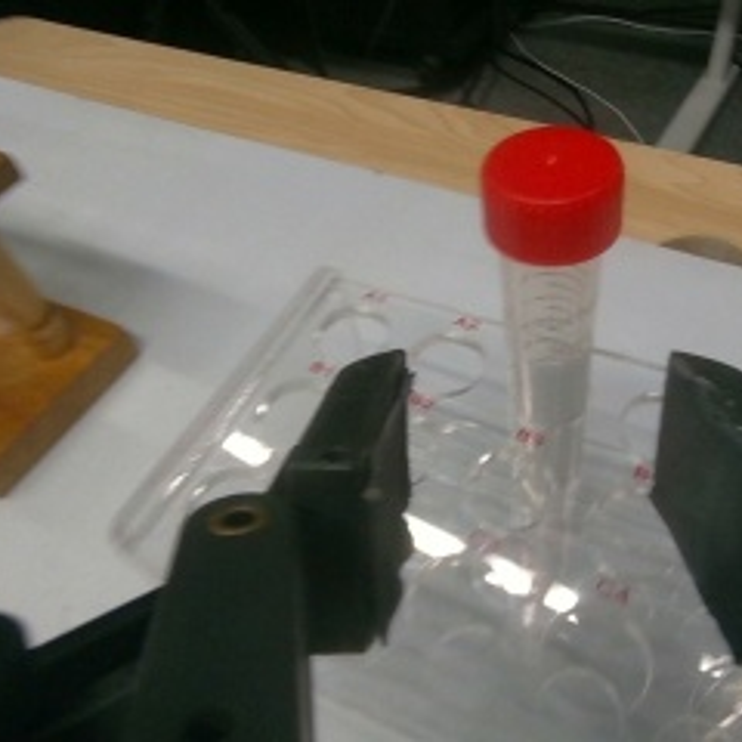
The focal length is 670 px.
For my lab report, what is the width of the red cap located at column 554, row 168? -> 19 mm
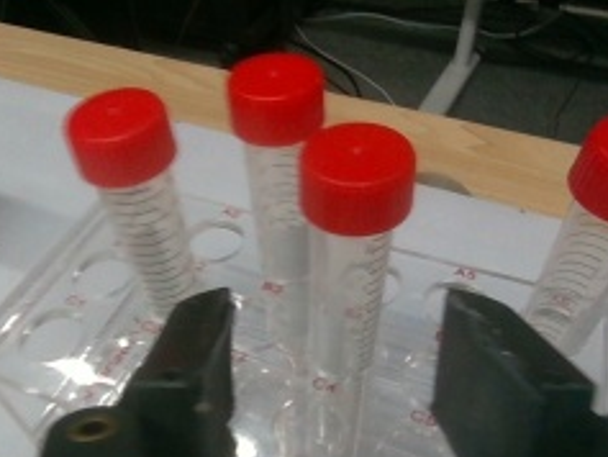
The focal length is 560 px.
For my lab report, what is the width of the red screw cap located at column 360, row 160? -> 19 mm
